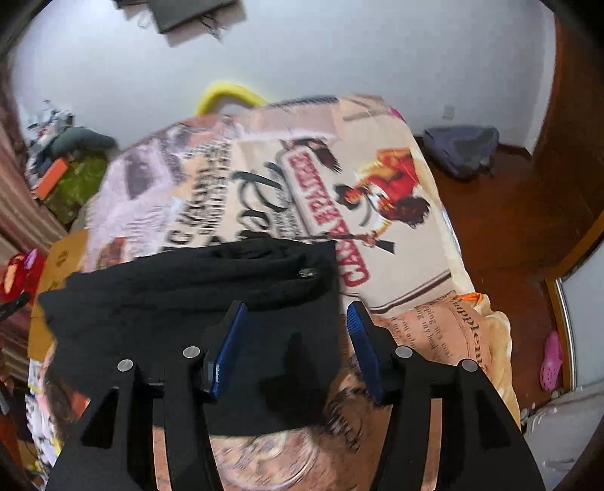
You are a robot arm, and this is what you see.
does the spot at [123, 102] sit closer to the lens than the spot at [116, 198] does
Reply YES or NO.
NO
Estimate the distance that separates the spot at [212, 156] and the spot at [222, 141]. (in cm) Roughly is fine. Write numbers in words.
four centimetres
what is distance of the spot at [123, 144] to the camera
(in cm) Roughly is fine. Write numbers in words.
one hundred sixteen centimetres
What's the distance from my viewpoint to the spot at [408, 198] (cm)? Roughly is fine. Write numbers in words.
thirty-four centimetres
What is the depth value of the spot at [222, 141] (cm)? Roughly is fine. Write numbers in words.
forty-two centimetres
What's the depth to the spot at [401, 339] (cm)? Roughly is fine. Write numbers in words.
twenty-two centimetres
